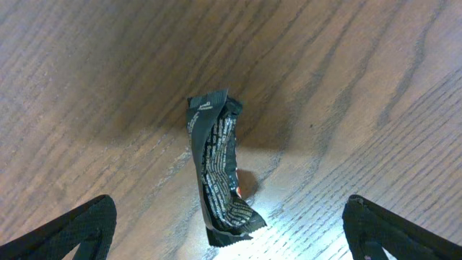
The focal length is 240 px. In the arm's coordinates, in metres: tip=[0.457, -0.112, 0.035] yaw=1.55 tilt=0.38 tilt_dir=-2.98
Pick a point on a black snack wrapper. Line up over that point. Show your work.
Black snack wrapper: at (233, 220)
Where the gripper would land: (232, 193)
Gap right in the image ~ 0.001 m
Gap up in the image ~ -0.011 m
Image right, in the arm's axes = (cos(yaw), sin(yaw)) = (cos(1.55), sin(1.55)) = (0.021, 1.000)
Image up, in the arm's axes = (-sin(yaw), cos(yaw)) = (-1.000, 0.021)
Move = gap right * image right + gap up * image up = 0.001 * (0.021, 1.000) + (-0.011) * (-1.000, 0.021) = (0.011, 0.001) m
Target = tip + move = (0.457, -0.112) + (0.011, 0.001) = (0.468, -0.111) m
Length of the move = sqrt(0.011**2 + 0.001**2) = 0.011 m
Lined up before moving (within 0.02 m)? 0.011 < 0.02, so yes
